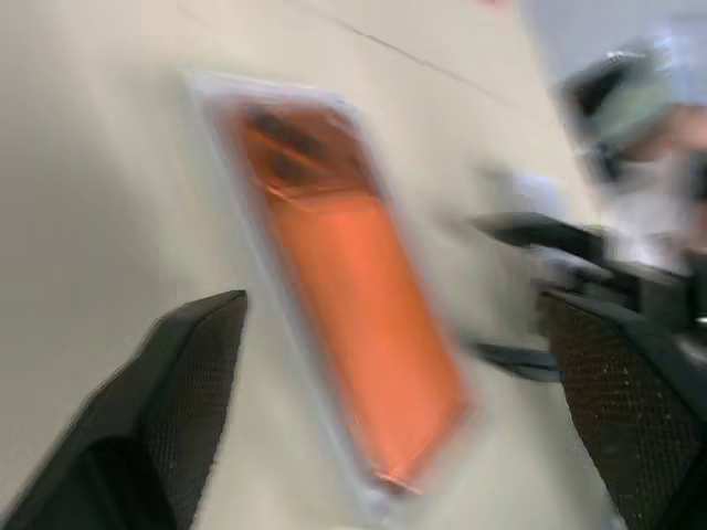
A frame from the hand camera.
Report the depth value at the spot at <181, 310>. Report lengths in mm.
81 mm
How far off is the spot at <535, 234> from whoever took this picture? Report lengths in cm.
25.6 cm
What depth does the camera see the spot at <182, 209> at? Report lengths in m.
0.149 m
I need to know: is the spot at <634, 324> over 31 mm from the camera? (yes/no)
yes
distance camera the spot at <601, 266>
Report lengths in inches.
10.2 in
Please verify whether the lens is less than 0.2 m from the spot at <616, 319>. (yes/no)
yes
